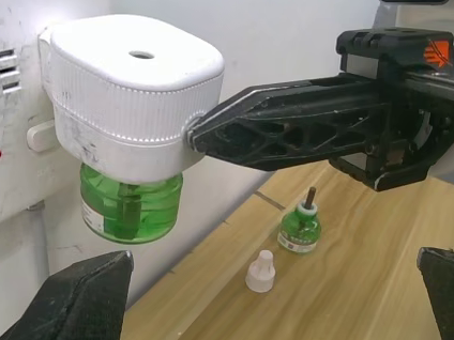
- Where in the image do you see a white cap, and how far from the camera (in m)? Answer n/a if you can't see it.
- (260, 272), 0.40 meters
- Locate a green liquid bottle with one point. Answer n/a if you can't see it.
- (130, 201)
- Where in the image can you see a small green bottle? Answer n/a if you can't see it.
- (299, 226)
